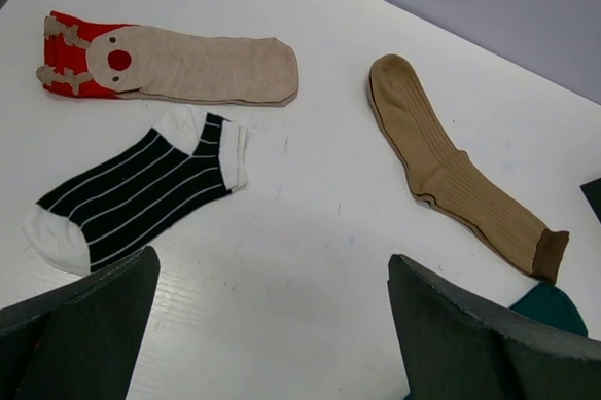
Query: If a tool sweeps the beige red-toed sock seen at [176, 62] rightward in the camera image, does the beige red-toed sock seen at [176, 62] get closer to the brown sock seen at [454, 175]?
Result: yes
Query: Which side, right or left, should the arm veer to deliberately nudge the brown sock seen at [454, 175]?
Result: right
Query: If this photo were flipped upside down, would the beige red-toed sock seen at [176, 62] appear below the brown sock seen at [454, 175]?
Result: yes
